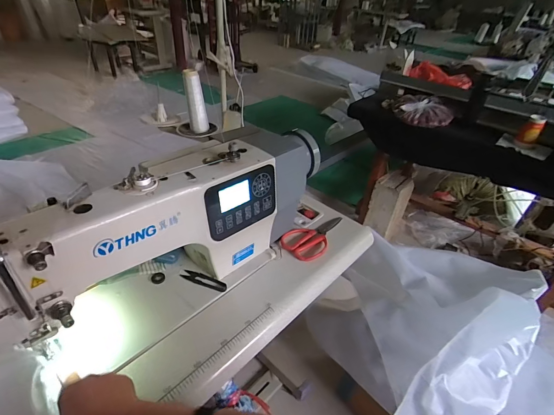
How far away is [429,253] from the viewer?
962mm

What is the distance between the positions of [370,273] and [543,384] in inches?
17.08

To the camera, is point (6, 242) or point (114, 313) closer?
point (6, 242)

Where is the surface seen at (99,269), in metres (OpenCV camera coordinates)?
(-0.235, 0.082, 0.412)

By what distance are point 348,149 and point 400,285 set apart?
121.8 centimetres

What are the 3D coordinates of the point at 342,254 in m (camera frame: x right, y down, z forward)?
(0.147, 0.105, 0.695)

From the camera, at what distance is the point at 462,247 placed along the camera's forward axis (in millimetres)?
1825

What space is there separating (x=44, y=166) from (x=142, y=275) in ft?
3.593

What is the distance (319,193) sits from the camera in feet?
7.467

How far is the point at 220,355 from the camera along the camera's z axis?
0.492 m

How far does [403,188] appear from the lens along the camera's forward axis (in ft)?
5.366

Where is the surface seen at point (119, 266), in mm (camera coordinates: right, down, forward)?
(-219, 82, 432)

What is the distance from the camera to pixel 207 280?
1.979ft

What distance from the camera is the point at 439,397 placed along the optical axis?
60.1 centimetres

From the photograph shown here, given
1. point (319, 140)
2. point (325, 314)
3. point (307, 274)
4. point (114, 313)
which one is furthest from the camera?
point (319, 140)

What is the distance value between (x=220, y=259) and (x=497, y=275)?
30.46 inches

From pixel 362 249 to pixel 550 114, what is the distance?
2.899ft

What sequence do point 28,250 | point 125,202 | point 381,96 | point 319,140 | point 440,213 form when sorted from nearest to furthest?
point 28,250, point 125,202, point 381,96, point 440,213, point 319,140

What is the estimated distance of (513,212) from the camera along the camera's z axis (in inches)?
67.20

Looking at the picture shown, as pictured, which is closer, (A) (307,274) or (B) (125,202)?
(B) (125,202)

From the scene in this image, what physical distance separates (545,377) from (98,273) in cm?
92.8

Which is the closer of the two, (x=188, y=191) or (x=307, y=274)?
(x=188, y=191)

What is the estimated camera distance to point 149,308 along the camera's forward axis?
1.816 ft
